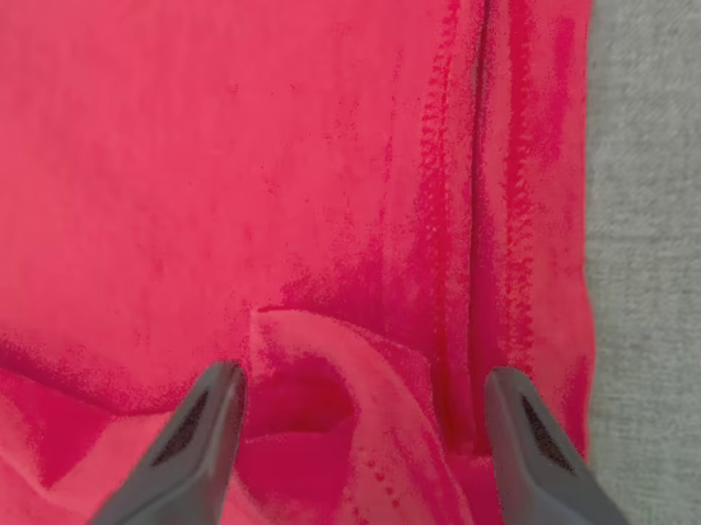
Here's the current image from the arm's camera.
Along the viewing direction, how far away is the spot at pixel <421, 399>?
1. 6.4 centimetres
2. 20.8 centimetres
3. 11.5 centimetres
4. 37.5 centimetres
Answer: 3
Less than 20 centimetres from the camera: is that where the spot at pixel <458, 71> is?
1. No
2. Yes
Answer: 2
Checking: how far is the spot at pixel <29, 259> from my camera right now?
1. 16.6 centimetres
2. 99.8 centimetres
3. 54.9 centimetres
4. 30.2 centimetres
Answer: 1
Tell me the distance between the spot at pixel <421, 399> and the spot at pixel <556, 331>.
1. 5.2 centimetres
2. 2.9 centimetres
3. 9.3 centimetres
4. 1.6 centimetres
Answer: 2
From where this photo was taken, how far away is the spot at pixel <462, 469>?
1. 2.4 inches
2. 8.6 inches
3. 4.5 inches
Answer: 3
